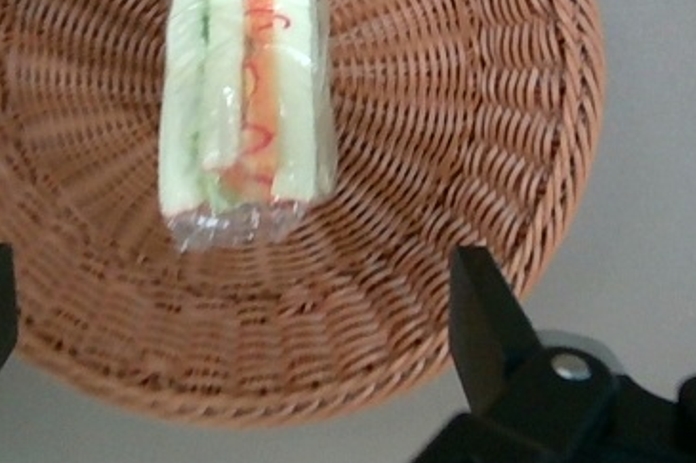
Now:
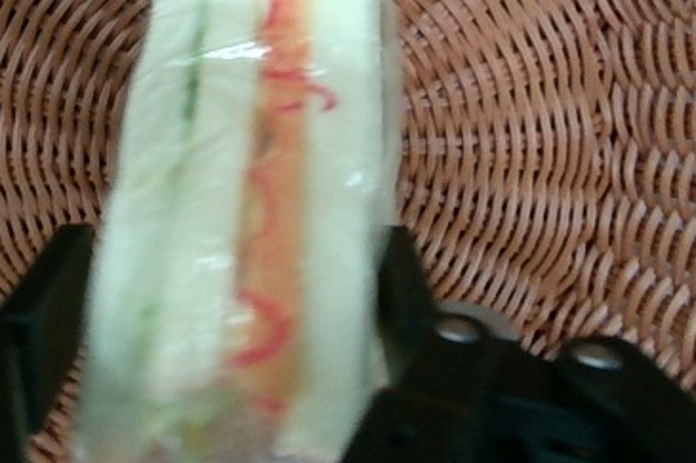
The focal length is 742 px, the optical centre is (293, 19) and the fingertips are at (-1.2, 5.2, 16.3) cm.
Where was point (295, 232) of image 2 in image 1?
[273, 90]
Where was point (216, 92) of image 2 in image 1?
[220, 21]
